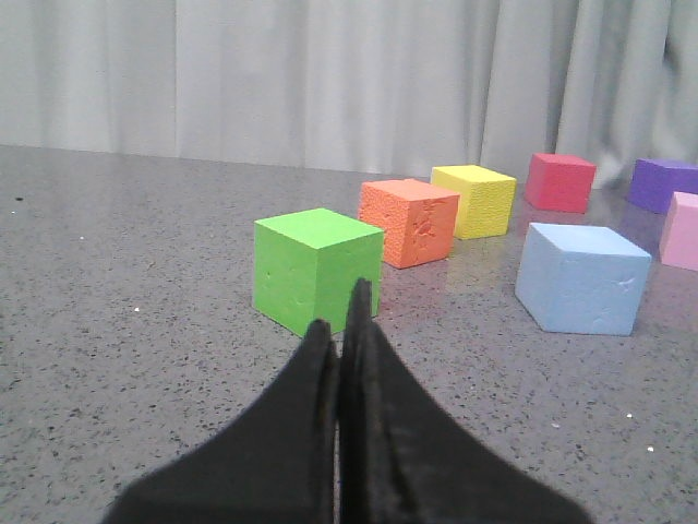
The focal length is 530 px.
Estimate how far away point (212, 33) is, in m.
0.711
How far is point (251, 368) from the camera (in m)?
0.291
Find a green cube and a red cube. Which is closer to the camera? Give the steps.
Green cube: pixel (313, 253), depth ≈ 30.4 cm
Red cube: pixel (558, 185), depth ≈ 64.9 cm
Comparison: 30.4 < 64.9
Closer to the camera: green cube
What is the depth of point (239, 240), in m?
0.474
